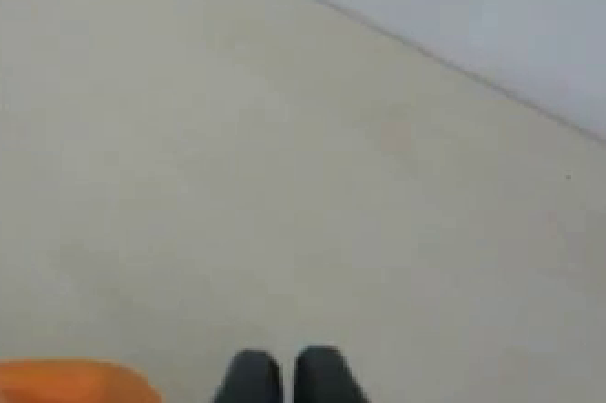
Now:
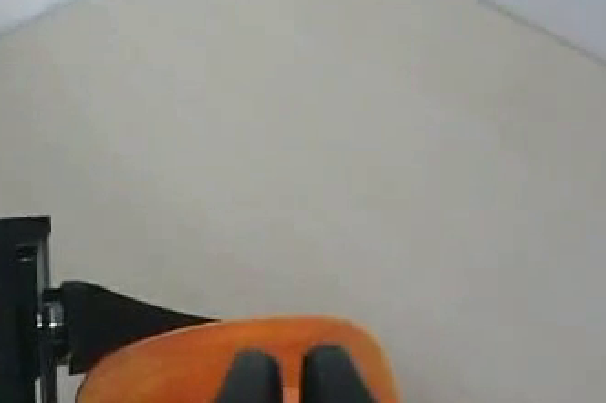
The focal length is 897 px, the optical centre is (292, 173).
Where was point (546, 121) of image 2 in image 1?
[423, 141]
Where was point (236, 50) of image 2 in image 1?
[110, 69]
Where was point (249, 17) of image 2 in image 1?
[124, 36]
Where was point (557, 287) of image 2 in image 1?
[436, 305]
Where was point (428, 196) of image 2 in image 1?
[307, 216]
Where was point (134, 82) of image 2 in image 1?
[0, 102]
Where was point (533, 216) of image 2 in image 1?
[412, 234]
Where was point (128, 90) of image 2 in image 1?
out of view
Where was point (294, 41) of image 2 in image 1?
[171, 60]
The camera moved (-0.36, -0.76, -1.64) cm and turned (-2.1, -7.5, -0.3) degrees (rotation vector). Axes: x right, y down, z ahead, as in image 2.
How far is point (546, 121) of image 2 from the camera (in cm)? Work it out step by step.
In image 1: (423, 141)
Lens distortion: small
Without the rotation = (423, 141) rotated by (2.1, 7.5, 0.3) degrees = (547, 108)
Disparity in y = 108 − 121 = -13 px
Pixels from centre = 108 − 173 = -65 px
Depth = (focal length × move down − pixels from centre × move ahead) ÷ disparity = (897 × (-0.76) − (-65) × (-1.64)) ÷ (-13) = (-681.72 − 106.6) ÷ (-13) = -788.32 ÷ (-13) = 60.6 cm
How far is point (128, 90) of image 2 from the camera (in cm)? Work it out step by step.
In image 1: out of view, so can't triangulate
Depth ≈ 73.9 cm
